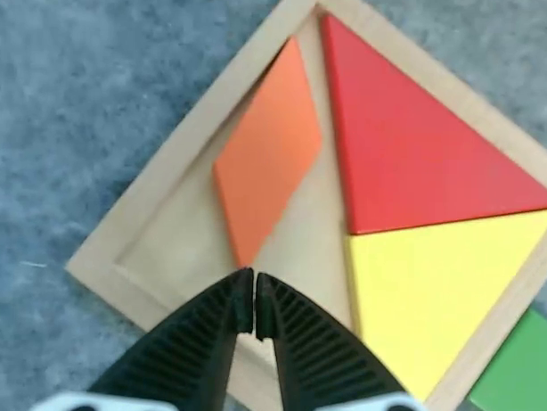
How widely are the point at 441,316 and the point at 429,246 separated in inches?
0.87

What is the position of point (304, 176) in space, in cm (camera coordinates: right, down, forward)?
(1.0, -1.0, 13.0)

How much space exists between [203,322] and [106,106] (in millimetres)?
77

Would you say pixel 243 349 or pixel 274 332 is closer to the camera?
pixel 274 332

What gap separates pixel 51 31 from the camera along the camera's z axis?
0.424ft

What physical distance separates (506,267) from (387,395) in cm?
7.4

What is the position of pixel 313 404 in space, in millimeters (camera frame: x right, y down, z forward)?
(8, 38, 76)

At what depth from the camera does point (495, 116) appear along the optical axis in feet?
0.419

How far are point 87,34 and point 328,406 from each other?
0.419 ft

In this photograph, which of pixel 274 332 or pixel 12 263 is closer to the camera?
pixel 274 332

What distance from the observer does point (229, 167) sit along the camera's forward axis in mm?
125

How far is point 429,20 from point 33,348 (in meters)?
0.167

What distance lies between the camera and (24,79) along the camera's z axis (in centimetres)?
12.8

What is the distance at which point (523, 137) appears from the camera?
12.8 centimetres

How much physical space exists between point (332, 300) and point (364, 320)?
0.040ft

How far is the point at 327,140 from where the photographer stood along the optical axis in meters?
0.131

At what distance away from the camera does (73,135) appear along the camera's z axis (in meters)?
0.128

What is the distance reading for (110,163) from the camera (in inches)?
5.07

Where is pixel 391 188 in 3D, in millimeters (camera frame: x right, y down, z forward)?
(37, -5, 124)

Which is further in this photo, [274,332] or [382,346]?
[382,346]

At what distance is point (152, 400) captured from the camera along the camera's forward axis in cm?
7.6
